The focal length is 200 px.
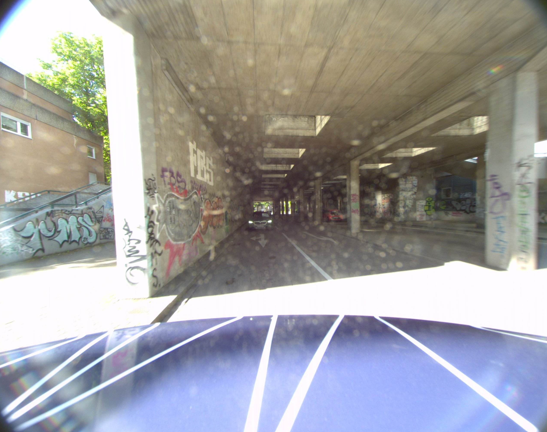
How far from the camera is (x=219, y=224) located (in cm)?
985

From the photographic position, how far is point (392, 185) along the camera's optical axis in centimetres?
1987

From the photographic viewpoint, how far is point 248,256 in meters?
7.44

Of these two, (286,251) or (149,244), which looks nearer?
(149,244)

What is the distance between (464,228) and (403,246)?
32.3 feet

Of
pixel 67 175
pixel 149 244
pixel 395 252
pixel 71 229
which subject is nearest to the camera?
pixel 149 244

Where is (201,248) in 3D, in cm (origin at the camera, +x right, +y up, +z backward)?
(-248, -111, -674)

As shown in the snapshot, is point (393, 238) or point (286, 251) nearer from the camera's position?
point (286, 251)

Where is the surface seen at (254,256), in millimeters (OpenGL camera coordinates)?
(-700, -1505, -7286)

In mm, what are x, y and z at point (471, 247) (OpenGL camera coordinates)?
(7720, -1247, -7592)

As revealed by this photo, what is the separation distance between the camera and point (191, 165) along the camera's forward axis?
6.05 metres

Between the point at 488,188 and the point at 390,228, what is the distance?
11.7 metres

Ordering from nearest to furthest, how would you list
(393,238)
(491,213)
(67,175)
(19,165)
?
(491,213) → (393,238) → (19,165) → (67,175)

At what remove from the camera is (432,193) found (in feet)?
61.2

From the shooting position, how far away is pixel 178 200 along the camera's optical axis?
4993mm

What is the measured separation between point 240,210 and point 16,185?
1613 centimetres

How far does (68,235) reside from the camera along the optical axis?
7593mm

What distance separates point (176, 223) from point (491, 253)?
7.25m

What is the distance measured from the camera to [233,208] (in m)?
15.0

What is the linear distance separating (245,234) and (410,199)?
1590 centimetres

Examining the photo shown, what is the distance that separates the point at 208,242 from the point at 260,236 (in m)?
5.27

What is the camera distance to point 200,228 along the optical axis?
6.63 meters

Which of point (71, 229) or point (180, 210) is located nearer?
point (180, 210)
